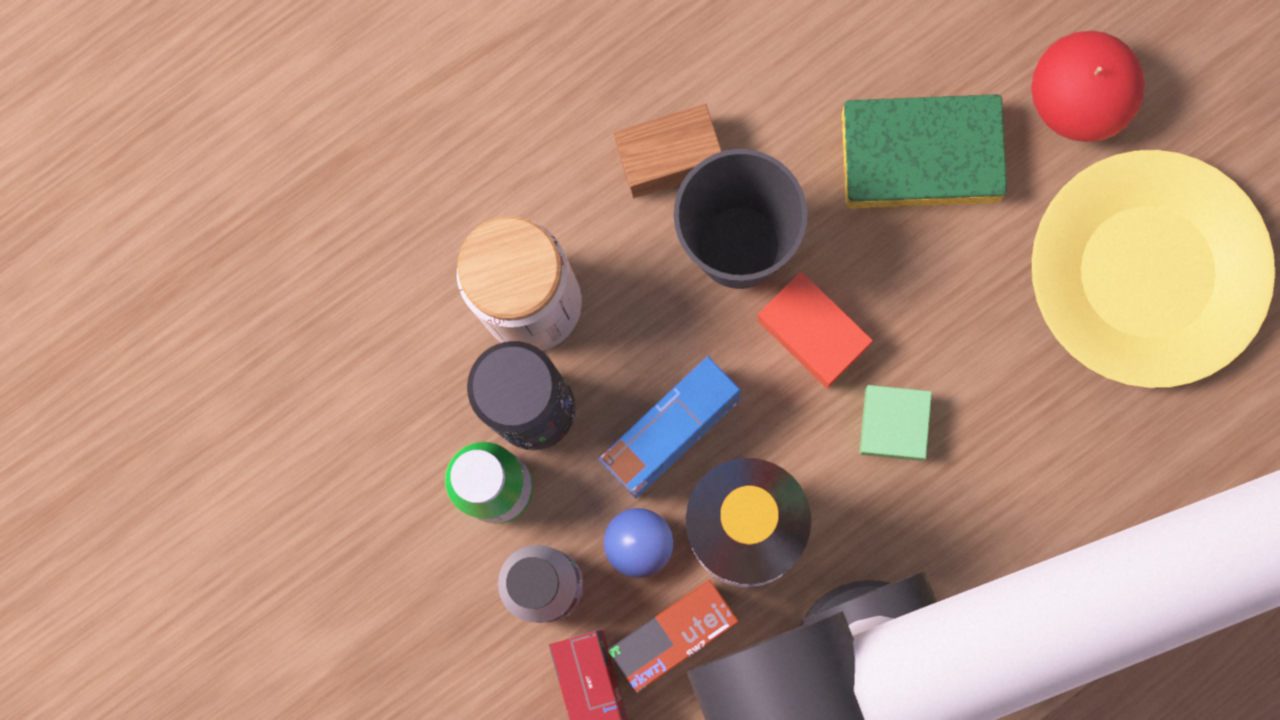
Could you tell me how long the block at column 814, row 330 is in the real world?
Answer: 0.06m
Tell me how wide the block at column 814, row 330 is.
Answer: 0.04m
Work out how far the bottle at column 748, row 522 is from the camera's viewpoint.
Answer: 1.09m
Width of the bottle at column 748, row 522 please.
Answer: 0.07m
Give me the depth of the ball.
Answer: 1.27m
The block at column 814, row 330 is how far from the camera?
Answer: 1.29m
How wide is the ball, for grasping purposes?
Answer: 0.04m
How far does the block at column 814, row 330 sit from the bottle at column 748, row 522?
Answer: 0.23m
